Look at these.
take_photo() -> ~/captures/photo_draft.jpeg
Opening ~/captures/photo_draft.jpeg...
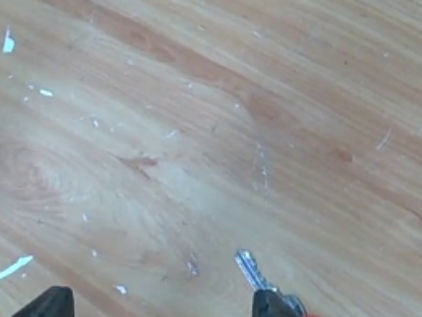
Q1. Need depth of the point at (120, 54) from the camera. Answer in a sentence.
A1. The point at (120, 54) sits 37.0 cm from the camera.

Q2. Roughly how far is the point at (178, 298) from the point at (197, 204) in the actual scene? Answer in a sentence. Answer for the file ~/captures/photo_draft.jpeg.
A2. The distance of the point at (178, 298) from the point at (197, 204) is about 5.2 cm.

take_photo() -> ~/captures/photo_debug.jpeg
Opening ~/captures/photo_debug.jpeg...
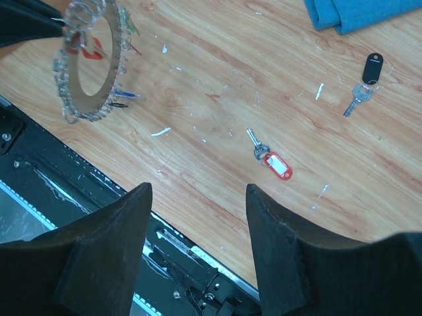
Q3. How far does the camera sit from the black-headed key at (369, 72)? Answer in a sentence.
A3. The distance between the camera and the black-headed key at (369, 72) comes out to 36.6 cm.

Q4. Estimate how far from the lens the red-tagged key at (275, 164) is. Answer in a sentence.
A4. The red-tagged key at (275, 164) is at a depth of 37.8 cm.

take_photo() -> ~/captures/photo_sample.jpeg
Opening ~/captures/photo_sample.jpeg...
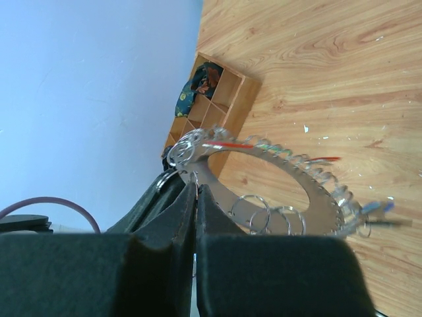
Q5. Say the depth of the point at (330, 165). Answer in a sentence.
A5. From the viewpoint of this photo, the point at (330, 165) is 38.7 cm away.

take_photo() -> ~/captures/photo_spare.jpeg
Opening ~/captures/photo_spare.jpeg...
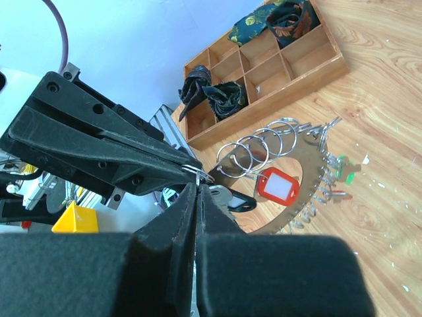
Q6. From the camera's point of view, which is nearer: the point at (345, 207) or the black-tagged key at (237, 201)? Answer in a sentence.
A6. Of the point at (345, 207) and the black-tagged key at (237, 201), the lower depth value goes to the black-tagged key at (237, 201).

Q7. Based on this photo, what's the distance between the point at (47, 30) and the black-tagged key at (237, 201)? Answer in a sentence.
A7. A straight line from the point at (47, 30) to the black-tagged key at (237, 201) would be 64.5 cm long.

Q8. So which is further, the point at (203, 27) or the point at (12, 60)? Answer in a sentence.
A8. Looking at the point at (203, 27) and the point at (12, 60), the one further back is the point at (203, 27).

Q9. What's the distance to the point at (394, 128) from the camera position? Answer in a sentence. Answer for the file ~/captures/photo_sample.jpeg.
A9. The distance between the camera and the point at (394, 128) comes out to 32.0 cm.

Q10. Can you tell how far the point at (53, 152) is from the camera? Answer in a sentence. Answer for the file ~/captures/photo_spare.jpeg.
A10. As far as I can tell, the point at (53, 152) is 16.3 cm from the camera.

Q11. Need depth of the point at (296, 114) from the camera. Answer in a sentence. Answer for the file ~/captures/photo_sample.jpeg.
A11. The point at (296, 114) has a depth from the camera of 45.5 cm.

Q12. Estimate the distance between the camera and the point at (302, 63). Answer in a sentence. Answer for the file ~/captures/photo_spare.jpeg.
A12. Looking through the camera, the point at (302, 63) is about 50.1 cm away.

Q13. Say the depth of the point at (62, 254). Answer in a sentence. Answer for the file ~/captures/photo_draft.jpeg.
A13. The camera is separated from the point at (62, 254) by 35.7 cm.

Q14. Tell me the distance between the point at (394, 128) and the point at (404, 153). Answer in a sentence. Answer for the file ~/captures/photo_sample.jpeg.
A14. A straight line from the point at (394, 128) to the point at (404, 153) would be 3.4 cm long.

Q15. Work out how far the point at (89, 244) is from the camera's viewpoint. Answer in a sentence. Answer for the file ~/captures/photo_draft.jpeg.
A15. From the lens, the point at (89, 244) is about 35.4 cm away.

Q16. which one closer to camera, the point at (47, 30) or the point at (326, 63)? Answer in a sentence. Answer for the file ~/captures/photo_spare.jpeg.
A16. The point at (47, 30) and the point at (326, 63) differ in depth, and the closer of them is the point at (326, 63).

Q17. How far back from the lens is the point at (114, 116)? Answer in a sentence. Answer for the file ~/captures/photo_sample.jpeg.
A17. From the lens, the point at (114, 116) is about 78.7 cm away.

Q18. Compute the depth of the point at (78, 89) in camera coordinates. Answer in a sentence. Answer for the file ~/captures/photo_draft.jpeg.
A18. As far as I can tell, the point at (78, 89) is 37.2 cm from the camera.

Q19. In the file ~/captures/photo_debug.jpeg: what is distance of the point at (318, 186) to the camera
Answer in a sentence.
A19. Along the camera's viewing axis, the point at (318, 186) is 36.9 cm out.

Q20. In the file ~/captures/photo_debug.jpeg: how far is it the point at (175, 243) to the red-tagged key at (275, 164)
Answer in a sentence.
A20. The distance from the point at (175, 243) to the red-tagged key at (275, 164) is 19.4 cm.

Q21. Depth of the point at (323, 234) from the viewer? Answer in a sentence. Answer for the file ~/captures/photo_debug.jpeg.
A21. The point at (323, 234) is at a depth of 7.7 cm.

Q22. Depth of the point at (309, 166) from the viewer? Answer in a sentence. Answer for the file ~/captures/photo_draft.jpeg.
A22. The point at (309, 166) lies at roughly 33.6 cm from the camera.

